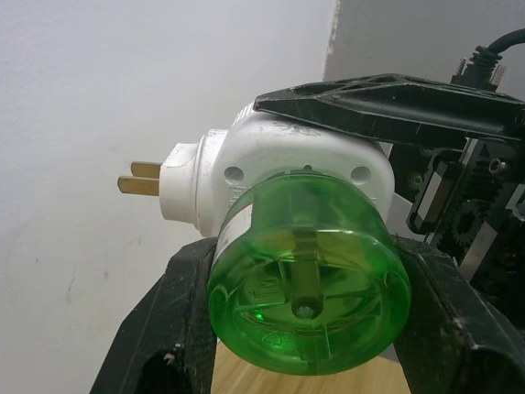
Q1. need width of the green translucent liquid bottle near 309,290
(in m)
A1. Roughly 0.037 m.

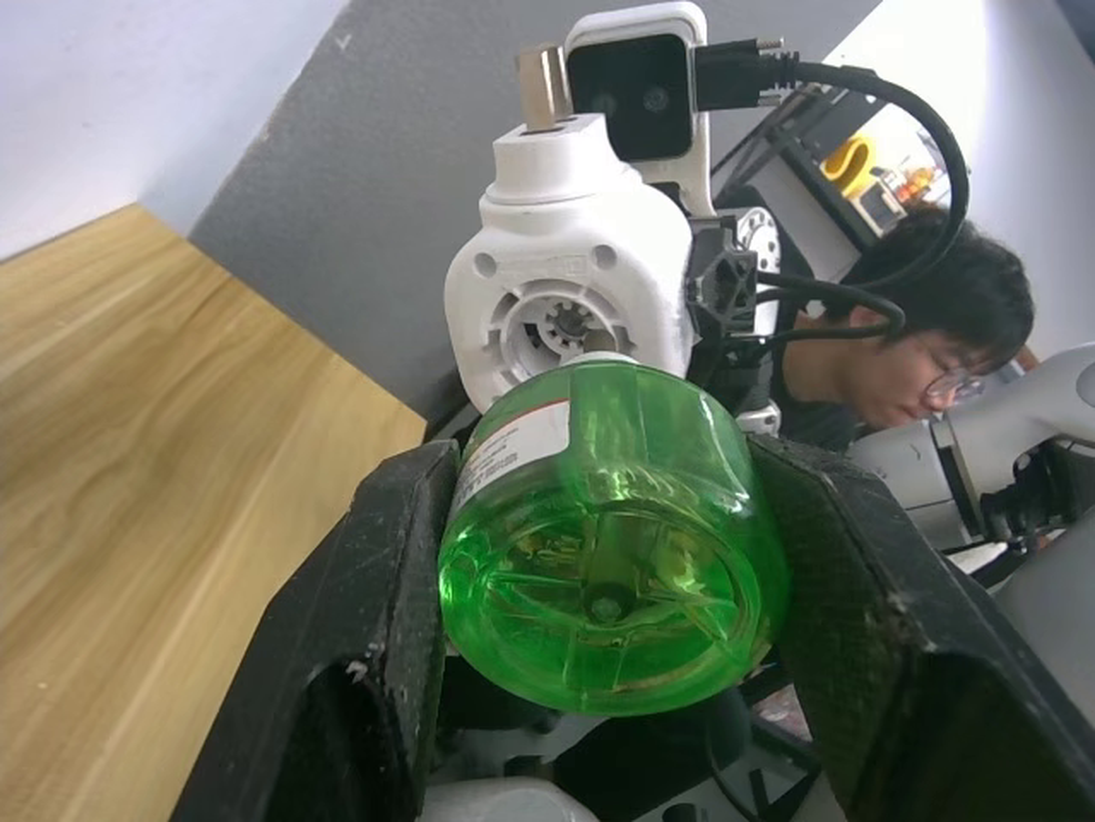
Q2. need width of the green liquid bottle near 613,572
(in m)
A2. Roughly 0.040 m.

